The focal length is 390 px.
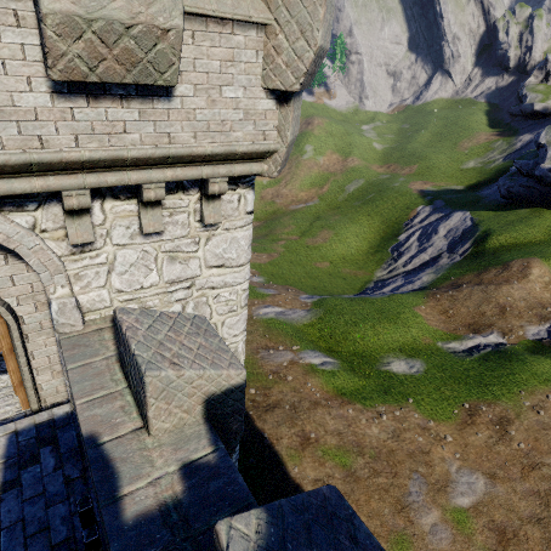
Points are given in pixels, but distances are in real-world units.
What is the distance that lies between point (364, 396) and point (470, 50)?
8111 cm

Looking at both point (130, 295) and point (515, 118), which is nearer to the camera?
point (130, 295)

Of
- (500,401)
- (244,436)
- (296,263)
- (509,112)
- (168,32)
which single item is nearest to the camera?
(168,32)

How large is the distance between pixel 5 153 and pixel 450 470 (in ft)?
65.8

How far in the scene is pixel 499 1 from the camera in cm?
7245

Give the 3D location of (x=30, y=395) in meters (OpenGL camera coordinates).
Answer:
(-4.32, -2.10, -7.01)

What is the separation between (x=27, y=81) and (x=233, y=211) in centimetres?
347

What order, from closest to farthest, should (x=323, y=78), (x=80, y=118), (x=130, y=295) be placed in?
1. (x=80, y=118)
2. (x=130, y=295)
3. (x=323, y=78)

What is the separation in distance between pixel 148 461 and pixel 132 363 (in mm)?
1053

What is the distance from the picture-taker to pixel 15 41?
3.86 m

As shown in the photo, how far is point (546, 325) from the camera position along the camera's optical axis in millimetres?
25949

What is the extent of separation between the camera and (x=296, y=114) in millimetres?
6204

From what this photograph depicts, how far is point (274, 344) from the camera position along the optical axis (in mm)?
25667

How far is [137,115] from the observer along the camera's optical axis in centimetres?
480

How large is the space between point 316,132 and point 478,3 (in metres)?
42.9

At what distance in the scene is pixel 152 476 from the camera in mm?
4154

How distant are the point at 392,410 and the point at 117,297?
1789cm

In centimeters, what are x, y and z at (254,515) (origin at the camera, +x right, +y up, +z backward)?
(-16, -181, -304)

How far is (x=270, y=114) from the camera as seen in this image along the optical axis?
5.77 m

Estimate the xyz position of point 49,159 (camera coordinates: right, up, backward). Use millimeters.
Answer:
(-2617, 1346, -4456)

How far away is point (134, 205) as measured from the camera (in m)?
5.80

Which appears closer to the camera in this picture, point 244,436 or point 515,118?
point 244,436
